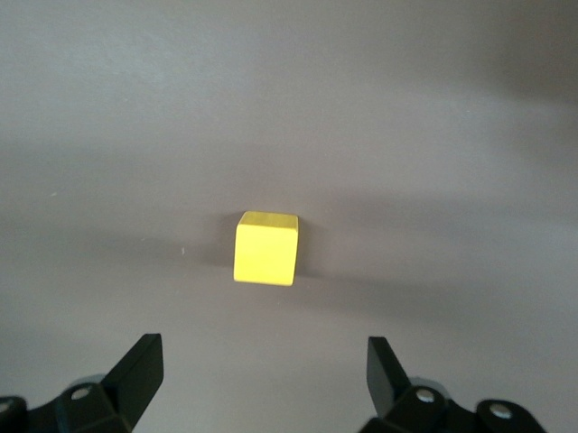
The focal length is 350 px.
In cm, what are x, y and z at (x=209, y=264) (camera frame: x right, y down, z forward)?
(-7.9, 4.6, 34.1)

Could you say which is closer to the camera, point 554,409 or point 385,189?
point 385,189

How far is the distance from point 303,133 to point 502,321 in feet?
0.894

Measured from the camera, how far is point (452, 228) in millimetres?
326

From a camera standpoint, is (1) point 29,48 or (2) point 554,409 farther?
(2) point 554,409

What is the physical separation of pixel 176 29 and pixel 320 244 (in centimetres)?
22.5

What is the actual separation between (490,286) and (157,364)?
317mm

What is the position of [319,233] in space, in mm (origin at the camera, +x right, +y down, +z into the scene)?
(26, 14, 331)

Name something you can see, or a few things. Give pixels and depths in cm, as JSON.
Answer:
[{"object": "block", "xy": [265, 247], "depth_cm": 28.4}]

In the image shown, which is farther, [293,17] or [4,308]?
[4,308]

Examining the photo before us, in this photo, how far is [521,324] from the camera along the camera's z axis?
34.9 cm

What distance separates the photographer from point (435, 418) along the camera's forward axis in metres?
0.095

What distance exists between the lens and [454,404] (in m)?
0.108

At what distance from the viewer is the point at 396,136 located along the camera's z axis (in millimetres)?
307

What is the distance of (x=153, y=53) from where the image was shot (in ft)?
0.966

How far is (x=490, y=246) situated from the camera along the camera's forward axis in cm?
33.0

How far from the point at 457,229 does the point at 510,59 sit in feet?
0.496

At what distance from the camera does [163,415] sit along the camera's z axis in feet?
1.270
